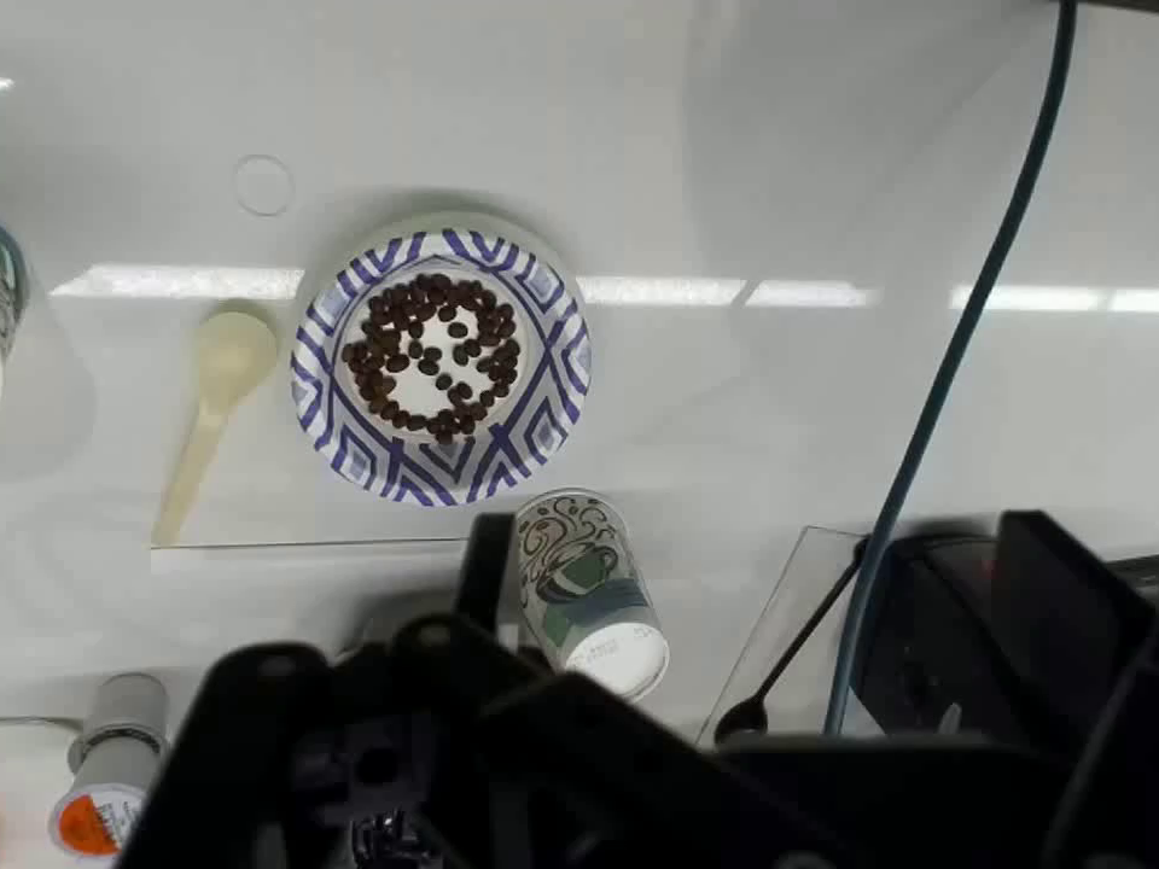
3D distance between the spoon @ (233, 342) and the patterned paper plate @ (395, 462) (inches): 4
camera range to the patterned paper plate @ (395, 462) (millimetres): 470
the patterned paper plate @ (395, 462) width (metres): 0.15
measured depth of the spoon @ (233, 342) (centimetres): 45
